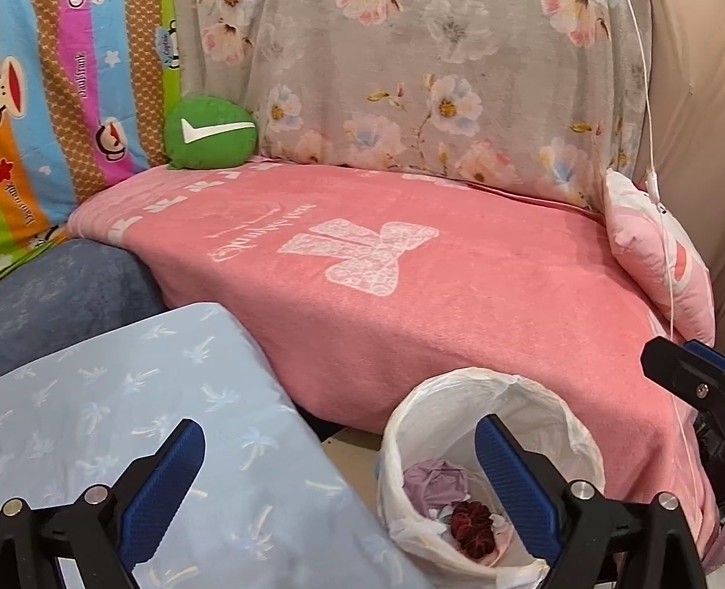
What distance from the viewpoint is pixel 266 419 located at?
34.2 centimetres

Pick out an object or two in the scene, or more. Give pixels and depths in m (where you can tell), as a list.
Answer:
- white-lined trash bin [548, 404]: 0.361 m
- grey-blue cushion [27, 314]
- dark red scrunchie [472, 521]: 0.382 m
- pale blue palm-print cushion [92, 423]: 0.296 m

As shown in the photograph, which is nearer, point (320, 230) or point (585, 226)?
point (320, 230)

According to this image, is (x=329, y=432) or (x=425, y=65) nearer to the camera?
(x=329, y=432)

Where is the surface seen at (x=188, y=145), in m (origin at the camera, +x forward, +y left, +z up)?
(1.038, 0.599, 0.537)

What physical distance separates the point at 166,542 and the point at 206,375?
214 mm

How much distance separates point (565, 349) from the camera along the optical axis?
39.9 centimetres

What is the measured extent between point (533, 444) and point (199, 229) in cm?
69.1

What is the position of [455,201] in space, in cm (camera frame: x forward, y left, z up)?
(81.6, -23.0, 23.0)

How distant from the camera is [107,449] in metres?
0.274

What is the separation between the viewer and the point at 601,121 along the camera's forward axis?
654 millimetres

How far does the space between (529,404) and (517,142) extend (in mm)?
725

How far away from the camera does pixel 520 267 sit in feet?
1.863

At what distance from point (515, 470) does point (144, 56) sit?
1.337 meters

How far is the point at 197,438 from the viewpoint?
0.098 metres

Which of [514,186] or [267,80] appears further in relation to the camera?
[267,80]

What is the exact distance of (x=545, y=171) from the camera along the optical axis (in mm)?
818

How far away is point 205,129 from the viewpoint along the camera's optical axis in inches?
41.15
